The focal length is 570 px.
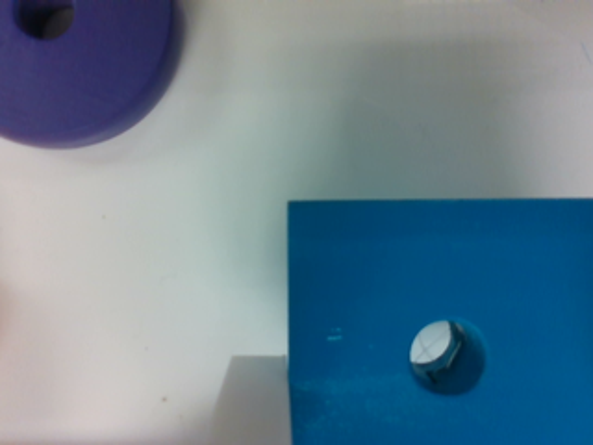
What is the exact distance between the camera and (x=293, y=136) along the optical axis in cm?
18.8

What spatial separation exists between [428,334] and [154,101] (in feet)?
0.365

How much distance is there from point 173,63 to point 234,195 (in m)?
0.045

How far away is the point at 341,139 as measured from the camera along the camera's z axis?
0.189 meters

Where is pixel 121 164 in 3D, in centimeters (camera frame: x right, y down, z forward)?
(-5.8, -1.9, 18.6)

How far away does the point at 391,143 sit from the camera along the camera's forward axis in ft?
0.621

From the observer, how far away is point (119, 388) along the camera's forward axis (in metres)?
0.186

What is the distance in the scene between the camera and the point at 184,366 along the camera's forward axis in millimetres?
187

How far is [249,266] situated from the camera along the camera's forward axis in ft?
0.616

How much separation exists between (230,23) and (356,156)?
60mm

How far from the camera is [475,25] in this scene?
190mm

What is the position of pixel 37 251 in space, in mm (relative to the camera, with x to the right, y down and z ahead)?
(-84, 10, 185)

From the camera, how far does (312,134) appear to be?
18.8 centimetres

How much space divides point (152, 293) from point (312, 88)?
86 mm

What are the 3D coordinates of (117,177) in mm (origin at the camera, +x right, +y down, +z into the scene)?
(-59, -14, 186)

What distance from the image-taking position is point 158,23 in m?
0.170

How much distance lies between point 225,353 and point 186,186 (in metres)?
0.056
